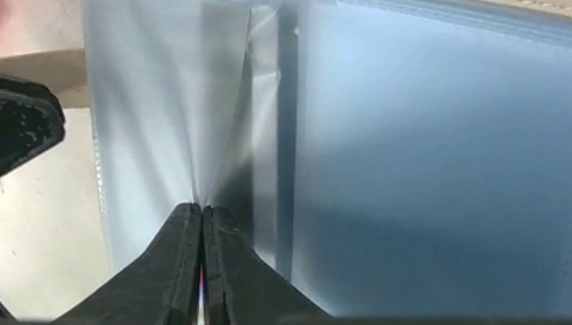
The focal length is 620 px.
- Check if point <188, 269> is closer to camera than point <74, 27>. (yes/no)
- Yes.
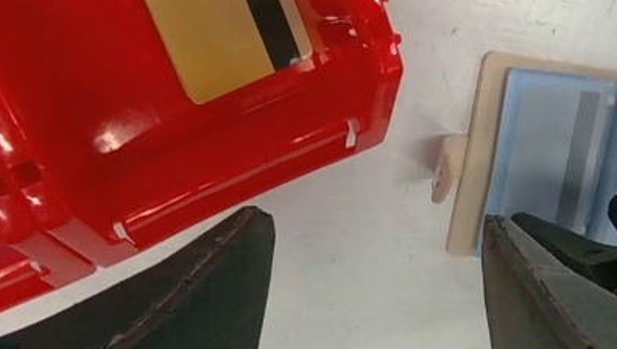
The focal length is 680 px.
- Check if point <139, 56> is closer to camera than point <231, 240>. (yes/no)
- No.
